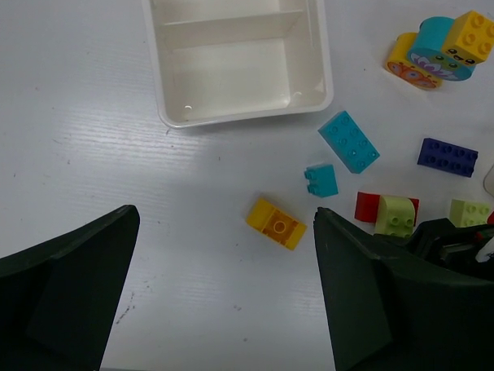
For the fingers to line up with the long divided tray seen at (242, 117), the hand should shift 1.2 centimetres right.
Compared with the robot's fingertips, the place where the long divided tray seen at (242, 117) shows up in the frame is higher.
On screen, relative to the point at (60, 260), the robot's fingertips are higher.
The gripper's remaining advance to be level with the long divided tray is 12.1 centimetres.
